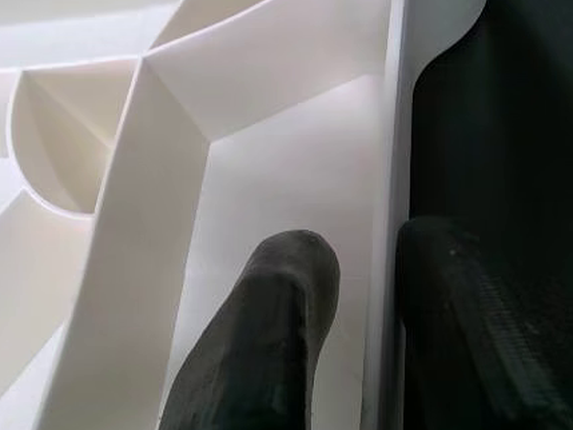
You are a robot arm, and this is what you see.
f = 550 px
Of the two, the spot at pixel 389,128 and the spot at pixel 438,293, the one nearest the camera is the spot at pixel 438,293.
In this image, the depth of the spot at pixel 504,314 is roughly 6.3 centimeters.
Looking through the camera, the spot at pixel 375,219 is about 9.8 centimeters away.
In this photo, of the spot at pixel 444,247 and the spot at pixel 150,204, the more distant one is the spot at pixel 150,204.
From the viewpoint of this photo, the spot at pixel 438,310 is 7.0 centimeters away.
